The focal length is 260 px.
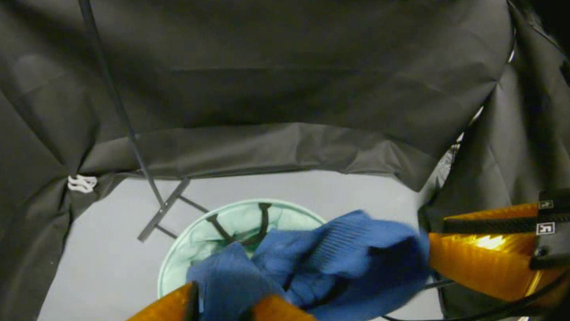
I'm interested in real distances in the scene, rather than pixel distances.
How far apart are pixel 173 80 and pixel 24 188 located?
0.683 m

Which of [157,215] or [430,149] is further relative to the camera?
[430,149]

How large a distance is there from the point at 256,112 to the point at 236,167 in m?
0.276

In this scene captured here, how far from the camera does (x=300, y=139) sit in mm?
818

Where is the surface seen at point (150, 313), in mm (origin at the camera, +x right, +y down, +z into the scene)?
(-61, 85, 88)

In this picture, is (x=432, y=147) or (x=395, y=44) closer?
(x=395, y=44)

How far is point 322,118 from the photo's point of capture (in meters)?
0.752

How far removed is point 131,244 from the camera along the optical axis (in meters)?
0.706

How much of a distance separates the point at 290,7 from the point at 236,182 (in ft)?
2.270

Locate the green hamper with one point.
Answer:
(189, 243)

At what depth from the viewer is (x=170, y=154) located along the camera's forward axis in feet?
2.425

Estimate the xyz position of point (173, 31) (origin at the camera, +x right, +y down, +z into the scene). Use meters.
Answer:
(-0.214, -0.322, 0.436)

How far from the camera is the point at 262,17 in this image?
0.459 meters

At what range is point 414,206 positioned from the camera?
96.8 cm

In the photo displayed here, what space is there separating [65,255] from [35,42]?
867mm

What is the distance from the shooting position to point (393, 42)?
0.560m

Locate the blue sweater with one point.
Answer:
(333, 266)

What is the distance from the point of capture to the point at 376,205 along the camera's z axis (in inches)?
37.14

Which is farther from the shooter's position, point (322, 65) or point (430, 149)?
point (430, 149)
